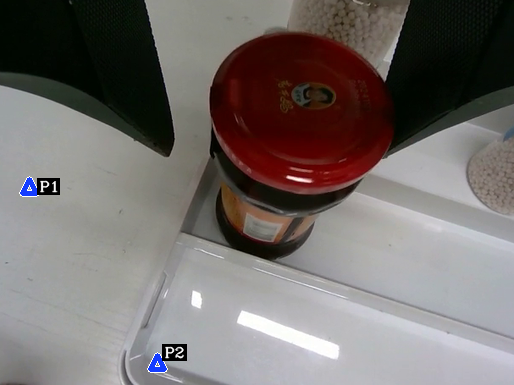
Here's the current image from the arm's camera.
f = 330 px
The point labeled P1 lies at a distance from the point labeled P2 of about 15cm.
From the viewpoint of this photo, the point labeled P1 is 23cm away.
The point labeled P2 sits 20cm from the camera.
